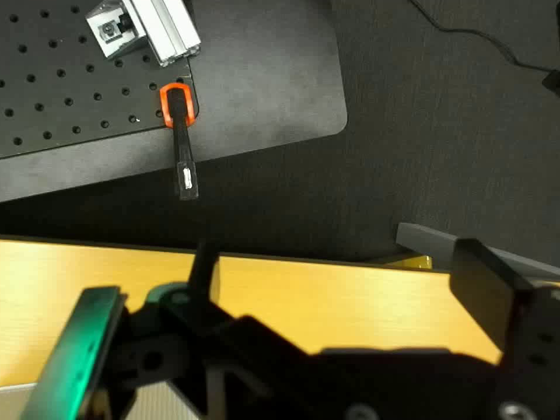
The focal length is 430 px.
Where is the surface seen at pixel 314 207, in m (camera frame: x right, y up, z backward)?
(0.119, 0.009, -1.512)

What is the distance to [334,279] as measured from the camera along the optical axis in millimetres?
675

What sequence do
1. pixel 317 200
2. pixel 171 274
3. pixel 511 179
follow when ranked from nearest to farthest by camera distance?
pixel 171 274 → pixel 317 200 → pixel 511 179

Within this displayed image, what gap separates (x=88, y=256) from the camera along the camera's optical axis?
575 mm

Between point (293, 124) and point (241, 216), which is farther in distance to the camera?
point (241, 216)

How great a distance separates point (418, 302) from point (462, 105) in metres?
1.108

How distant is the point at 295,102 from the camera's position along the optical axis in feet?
1.782

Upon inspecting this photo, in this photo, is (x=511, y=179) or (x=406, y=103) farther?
(x=511, y=179)

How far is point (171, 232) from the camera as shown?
1.407 m

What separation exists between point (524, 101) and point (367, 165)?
665 mm

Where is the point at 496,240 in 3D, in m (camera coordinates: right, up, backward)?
(0.843, -0.120, -1.711)

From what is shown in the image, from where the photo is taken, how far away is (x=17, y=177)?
0.469 meters

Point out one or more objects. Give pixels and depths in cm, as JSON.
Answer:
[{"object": "basket", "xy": [7, 401], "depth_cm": 54.1}]

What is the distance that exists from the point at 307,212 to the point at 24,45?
1.152m

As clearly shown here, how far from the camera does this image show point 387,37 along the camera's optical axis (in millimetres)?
1484

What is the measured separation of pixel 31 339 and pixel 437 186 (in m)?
1.415

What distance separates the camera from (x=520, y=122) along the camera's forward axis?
5.431 feet

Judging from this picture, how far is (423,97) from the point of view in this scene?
1548mm
